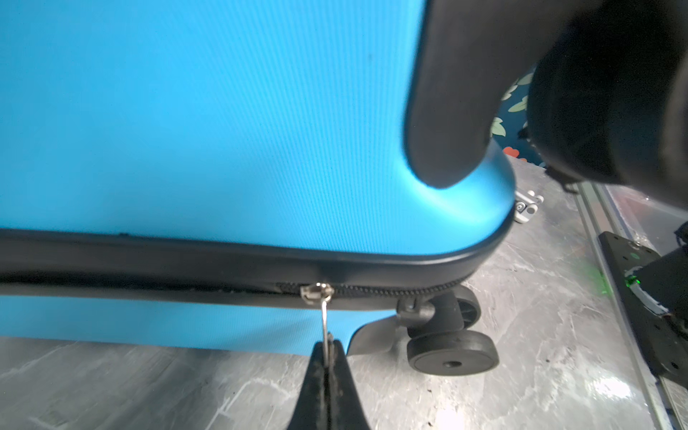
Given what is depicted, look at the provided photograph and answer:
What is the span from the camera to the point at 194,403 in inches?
6.63

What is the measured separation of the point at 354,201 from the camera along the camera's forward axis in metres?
0.069

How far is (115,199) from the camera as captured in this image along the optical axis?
0.068 metres

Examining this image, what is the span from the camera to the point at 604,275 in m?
0.315

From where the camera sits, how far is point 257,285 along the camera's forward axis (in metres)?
0.100

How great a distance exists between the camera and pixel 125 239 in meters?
0.077

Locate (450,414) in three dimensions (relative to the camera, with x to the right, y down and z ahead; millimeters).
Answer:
(95, 146, 189)

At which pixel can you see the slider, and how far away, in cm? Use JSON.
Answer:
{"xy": [316, 290], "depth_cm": 9.6}

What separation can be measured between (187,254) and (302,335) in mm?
81

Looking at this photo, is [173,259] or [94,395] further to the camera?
[94,395]

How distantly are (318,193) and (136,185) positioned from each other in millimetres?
50

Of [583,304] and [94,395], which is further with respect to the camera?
[583,304]

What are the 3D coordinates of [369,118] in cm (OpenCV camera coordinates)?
(0.8, -2.0, 5.2)

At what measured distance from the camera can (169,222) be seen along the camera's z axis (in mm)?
74

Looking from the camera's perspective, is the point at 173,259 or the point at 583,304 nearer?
the point at 173,259

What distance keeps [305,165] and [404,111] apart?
1.02 inches

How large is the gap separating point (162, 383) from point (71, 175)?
0.172 meters

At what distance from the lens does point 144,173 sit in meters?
0.063
